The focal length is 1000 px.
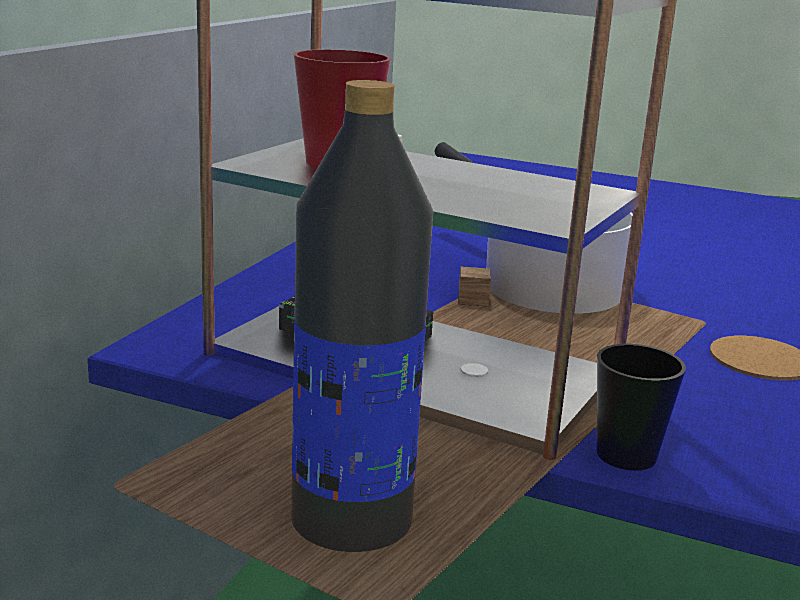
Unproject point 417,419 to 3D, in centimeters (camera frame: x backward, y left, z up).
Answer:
(-68.2, -1.2, -8.2)

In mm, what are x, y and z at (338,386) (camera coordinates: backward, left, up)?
(-639, 39, -56)

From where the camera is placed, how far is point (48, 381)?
3.682 feet

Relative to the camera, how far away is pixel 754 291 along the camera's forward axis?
1.23 metres

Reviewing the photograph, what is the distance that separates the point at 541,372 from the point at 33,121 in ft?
1.89

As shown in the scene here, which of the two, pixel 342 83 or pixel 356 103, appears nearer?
pixel 356 103

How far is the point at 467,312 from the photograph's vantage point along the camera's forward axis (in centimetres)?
111.1

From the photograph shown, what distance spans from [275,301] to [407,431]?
18.63 inches

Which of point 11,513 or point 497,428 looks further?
point 11,513

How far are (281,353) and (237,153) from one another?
541 mm

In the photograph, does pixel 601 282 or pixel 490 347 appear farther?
pixel 601 282

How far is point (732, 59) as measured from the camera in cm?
409.1

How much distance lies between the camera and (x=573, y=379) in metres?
0.93

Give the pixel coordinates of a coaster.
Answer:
(758, 357)

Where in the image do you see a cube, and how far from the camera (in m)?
[474,286], 1.123 m

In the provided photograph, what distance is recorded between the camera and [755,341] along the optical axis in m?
1.07

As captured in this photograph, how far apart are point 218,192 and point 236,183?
50.3 cm

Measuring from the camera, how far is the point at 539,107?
421.3 centimetres

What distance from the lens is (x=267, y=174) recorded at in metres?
0.89
